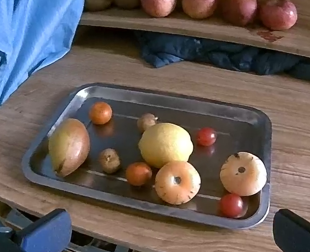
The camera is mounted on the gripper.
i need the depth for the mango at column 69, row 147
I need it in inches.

14 in

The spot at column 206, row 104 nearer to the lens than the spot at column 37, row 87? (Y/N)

Y

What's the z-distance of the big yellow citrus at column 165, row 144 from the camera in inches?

13 in

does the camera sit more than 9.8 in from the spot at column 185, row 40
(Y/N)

Y

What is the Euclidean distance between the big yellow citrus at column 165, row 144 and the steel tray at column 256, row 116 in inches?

6 in

